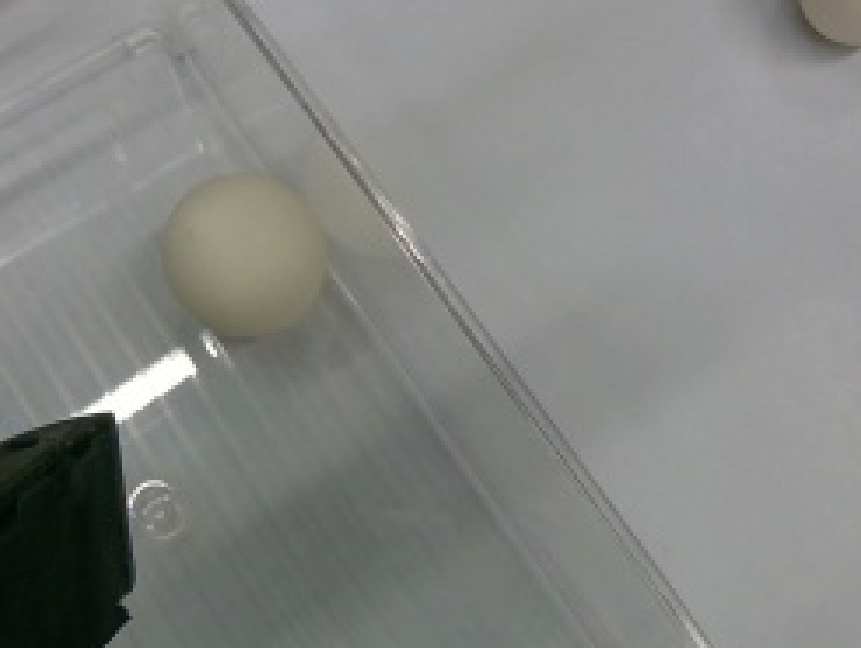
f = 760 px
- Between the white table tennis ball at pixel column 246, row 243 and the image centre, which has the larger pixel x-coordinate, the object or the centre?
= the centre
- Would cropping away the right half of this picture keep the white table tennis ball at pixel column 246, row 243 in view?
= yes
